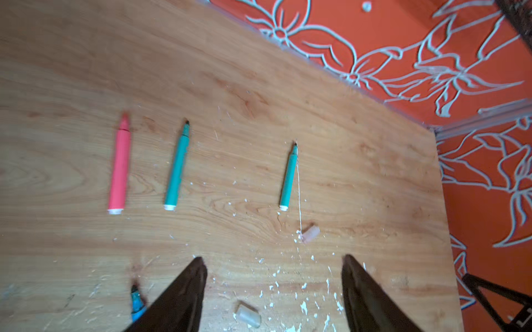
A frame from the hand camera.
the teal-green marker pen at column 170, row 202 left-right relation to gripper: left
remaining end effector advance to the teal-green marker pen at column 170, row 202: 139 millimetres
